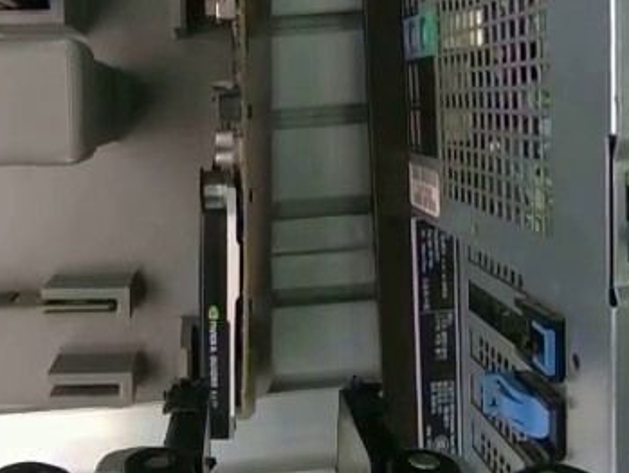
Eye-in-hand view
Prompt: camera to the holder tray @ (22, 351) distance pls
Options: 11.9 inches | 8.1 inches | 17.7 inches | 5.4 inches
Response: 11.9 inches

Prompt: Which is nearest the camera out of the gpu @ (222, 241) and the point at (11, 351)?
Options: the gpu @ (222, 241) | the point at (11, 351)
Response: the gpu @ (222, 241)

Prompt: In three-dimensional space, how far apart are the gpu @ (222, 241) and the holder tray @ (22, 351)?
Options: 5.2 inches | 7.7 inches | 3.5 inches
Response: 5.2 inches

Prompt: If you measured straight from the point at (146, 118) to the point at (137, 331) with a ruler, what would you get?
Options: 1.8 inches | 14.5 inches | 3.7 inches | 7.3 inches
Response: 3.7 inches

